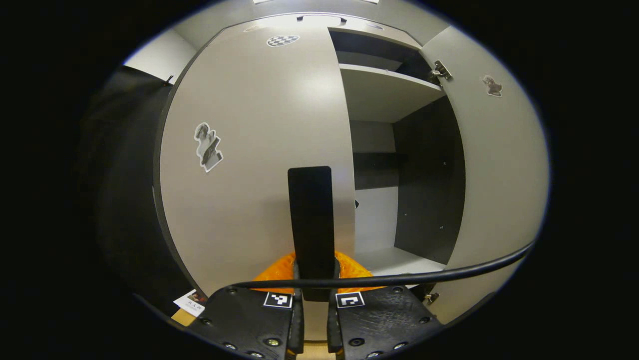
closer to camera: point (418,175) or point (225,265)? Point (225,265)
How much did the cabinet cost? Can't tell from the photo.
I'd like the distance from the camera to the point @ (208,147). Around 149 millimeters
How far off is the point @ (208,147) from the point @ (310,219)? Around 148 millimeters
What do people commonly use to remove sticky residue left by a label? Rubbing alcohol or warm soapy water.
Please identify which of the point @ (310,219) and the shelf @ (385,93) is nearest the camera. The point @ (310,219)
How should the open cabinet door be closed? Push it gently by its free edge, keeping fingers and the cable clear of the gap.
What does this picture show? A fisheye view from a gripper facing a pale cabinet with stickers on its doors, one of which is open to reveal empty-looking shelves.
